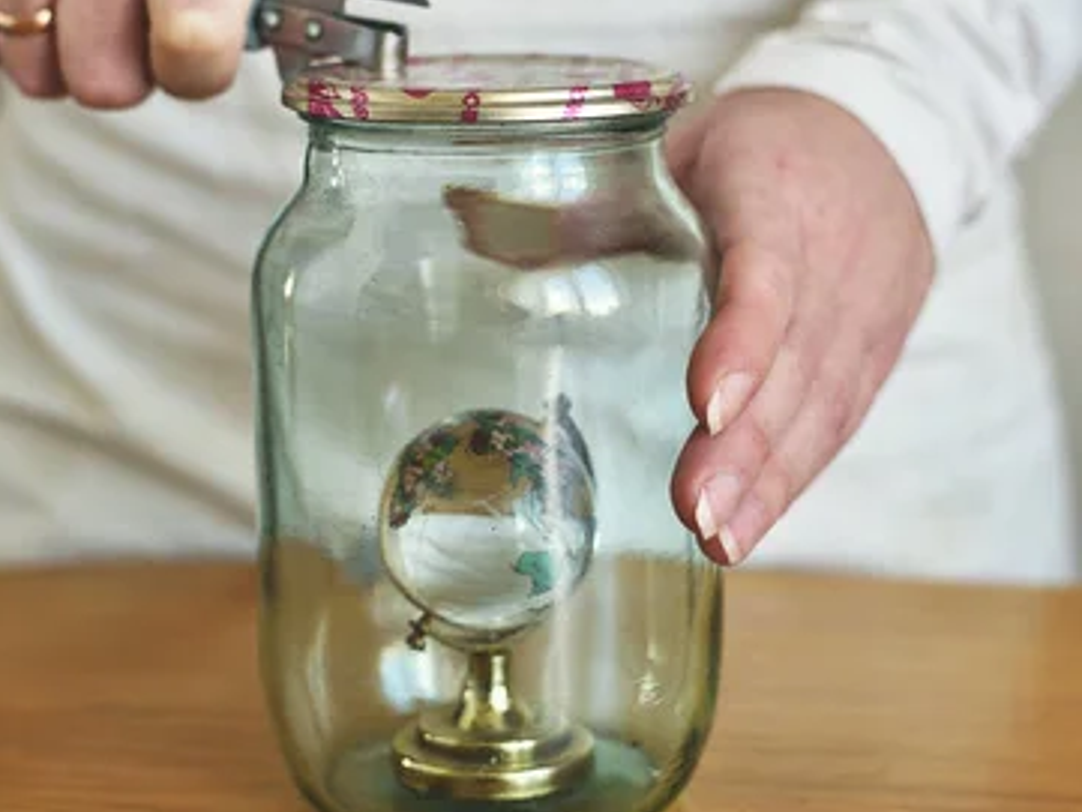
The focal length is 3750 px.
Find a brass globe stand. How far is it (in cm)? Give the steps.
Position in the image: (490, 603)
Edges: (487, 801), (496, 411)
Apparent size = √((496 − 487)² + (801 − 411)²) = 390 px
Real size ≈ 8.5 cm
Distance = focal length × real size / apparent size = 3750 × 8.5 / 390 = 81.7 cm
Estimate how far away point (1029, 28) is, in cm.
107.6
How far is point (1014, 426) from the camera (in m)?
1.18
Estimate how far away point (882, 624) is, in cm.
98.4
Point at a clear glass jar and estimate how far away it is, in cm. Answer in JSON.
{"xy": [484, 453], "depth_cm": 81.2}
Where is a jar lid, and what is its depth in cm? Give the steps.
Position in the image: (490, 91)
Edges: (286, 94), (687, 88)
Apparent size = √((687 − 286)² + (94 − 88)²) = 401 px
Real size ≈ 8.5 cm
Distance = focal length × real size / apparent size = 3750 × 8.5 / 401 = 79.5 cm
